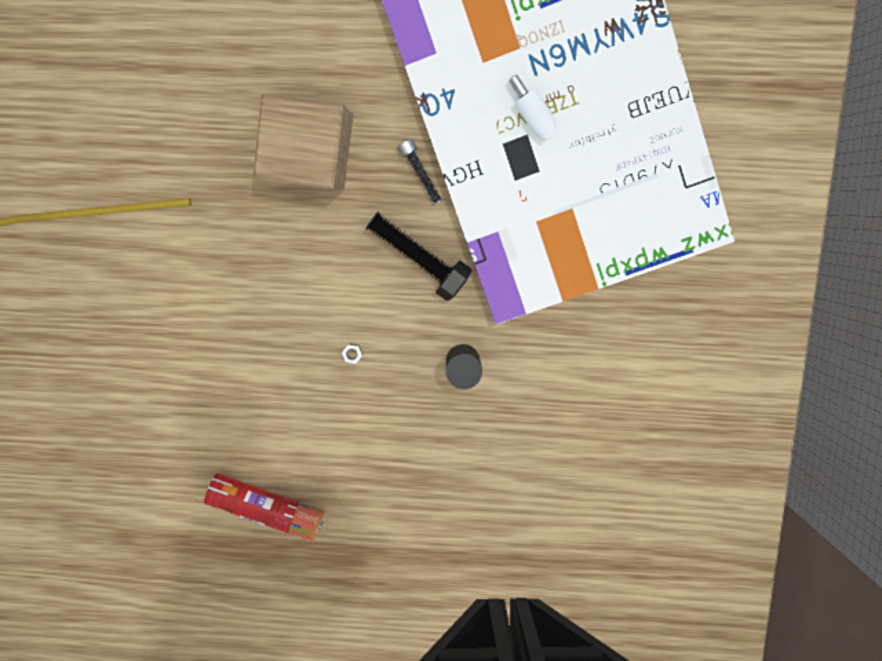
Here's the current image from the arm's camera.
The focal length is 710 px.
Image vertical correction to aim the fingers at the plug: Up
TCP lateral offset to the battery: Left 10.0 cm
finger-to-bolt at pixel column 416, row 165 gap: 29.2 cm
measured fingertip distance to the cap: 26.0 cm
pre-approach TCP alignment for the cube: Left 7.0 cm; up 8.0 cm
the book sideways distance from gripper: Right 7.6 cm
